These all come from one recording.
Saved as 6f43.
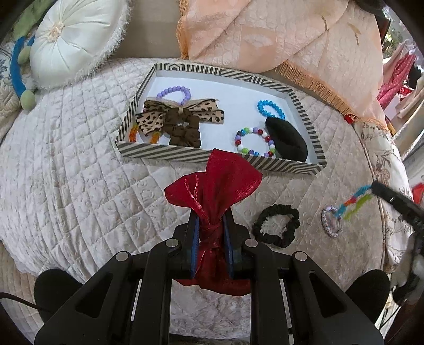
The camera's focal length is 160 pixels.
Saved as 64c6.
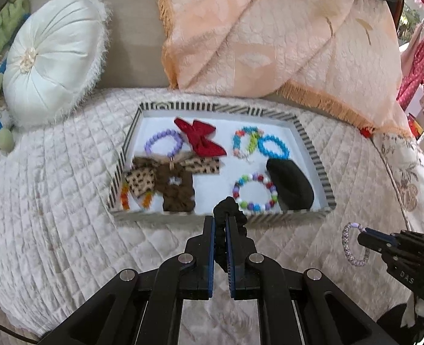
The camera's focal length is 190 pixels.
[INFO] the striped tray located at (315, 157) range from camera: 0.31 metres
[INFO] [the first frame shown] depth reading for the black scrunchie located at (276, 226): 0.20 metres
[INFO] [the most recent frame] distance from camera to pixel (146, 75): 0.45 metres
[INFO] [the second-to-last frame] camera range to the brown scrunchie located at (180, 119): 0.24 metres
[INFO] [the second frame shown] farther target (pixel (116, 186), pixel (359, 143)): Pixel (359, 143)
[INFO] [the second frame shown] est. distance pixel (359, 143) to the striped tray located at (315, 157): 0.27 metres
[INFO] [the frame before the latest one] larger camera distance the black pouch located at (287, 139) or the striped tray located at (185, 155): The black pouch
